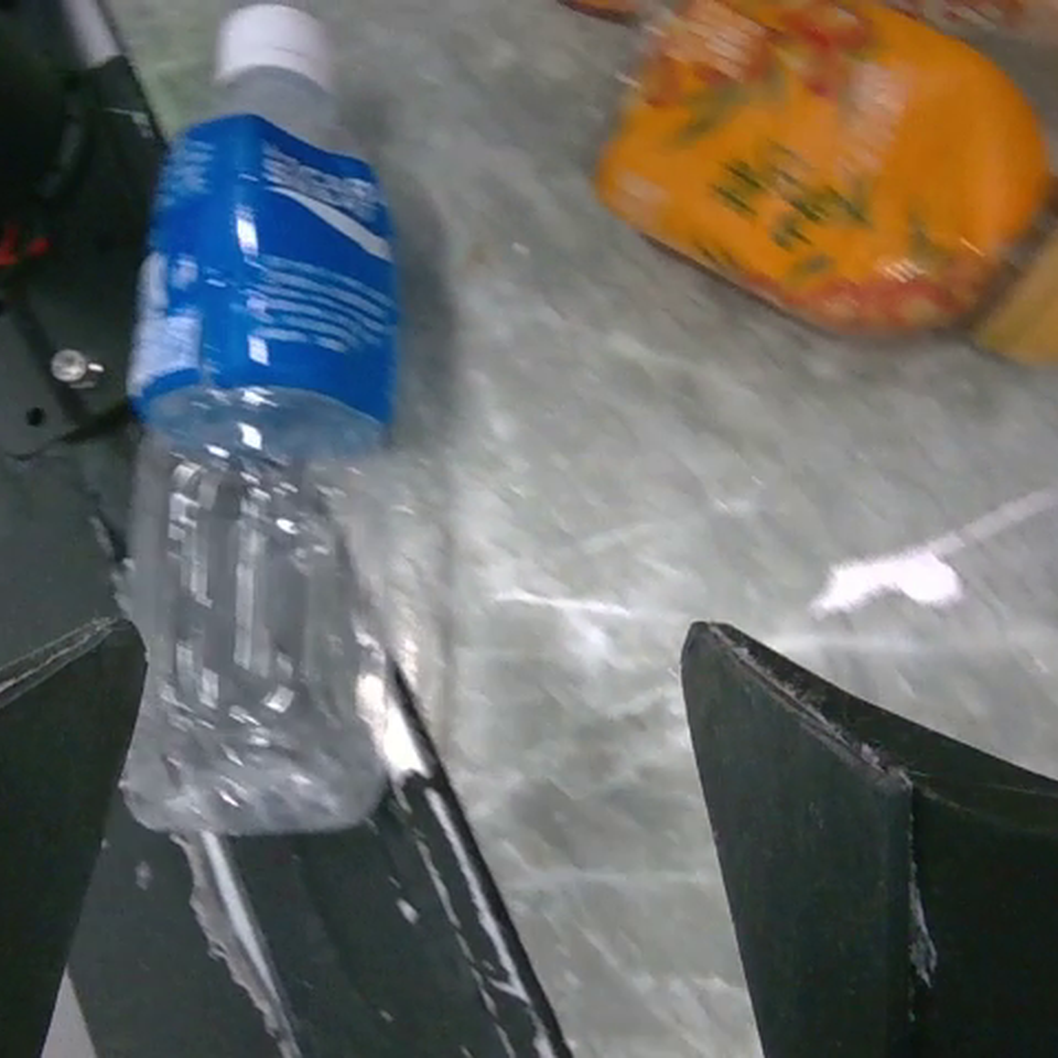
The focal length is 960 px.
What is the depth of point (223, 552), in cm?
21.8
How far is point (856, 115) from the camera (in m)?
0.195
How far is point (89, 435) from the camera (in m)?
0.287
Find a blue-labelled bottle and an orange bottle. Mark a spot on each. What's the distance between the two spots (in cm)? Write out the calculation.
Blue-labelled bottle: at (258, 380), depth ≈ 21.6 cm
Orange bottle: at (825, 155), depth ≈ 19.9 cm
Gap in the image plane ≈ 13.0 cm
Depth gap = 21.6 - 19.9 = 1.7 cm
Straight-line distance = sqrt(gap in the image plane^2 + depth gap^2) = sqrt(13.0^2 + 1.7^2) = 13.1 cm
